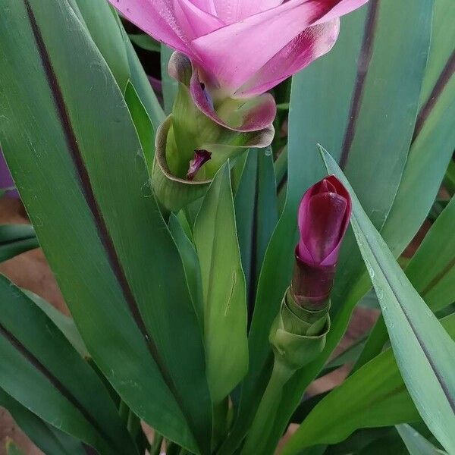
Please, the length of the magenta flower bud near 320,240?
About 0.074 m
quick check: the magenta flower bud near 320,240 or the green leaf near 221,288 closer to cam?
The magenta flower bud
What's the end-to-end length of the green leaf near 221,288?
About 0.146 m
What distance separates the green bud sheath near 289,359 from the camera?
About 0.549 m
